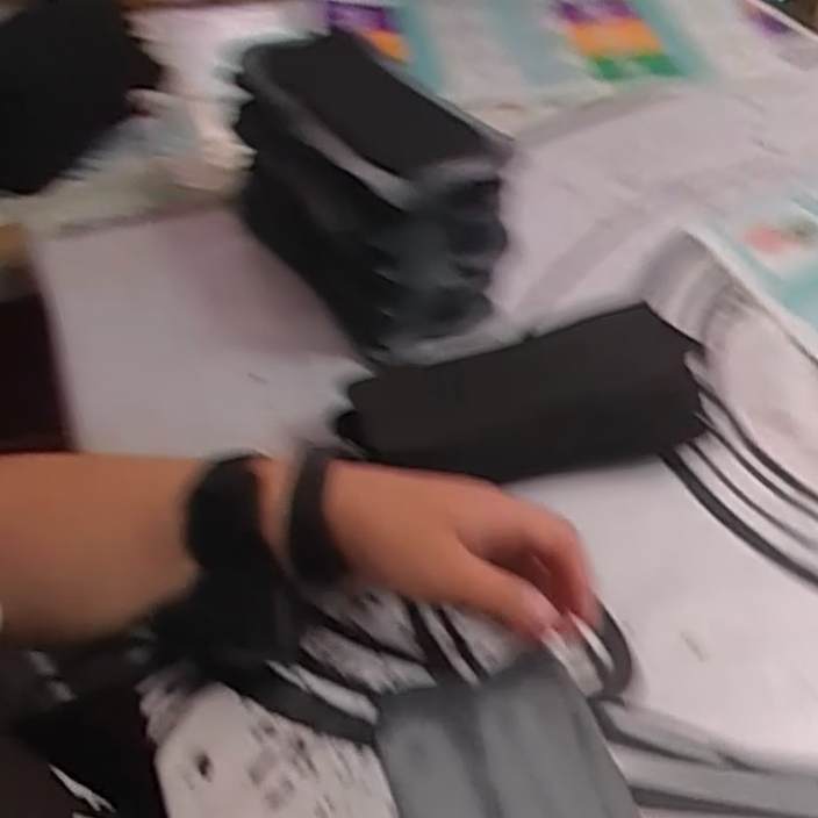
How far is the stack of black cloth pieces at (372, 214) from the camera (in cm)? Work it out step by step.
Endpoints: (372, 46), (372, 357)
Real size ≈ 21.9 cm
Apparent size = 357 - 46 = 311 px
Focal length ≈ 860 px
Depth = focal length · real size / apparent size = 860 · 21.9 / 311 = 60.6 cm
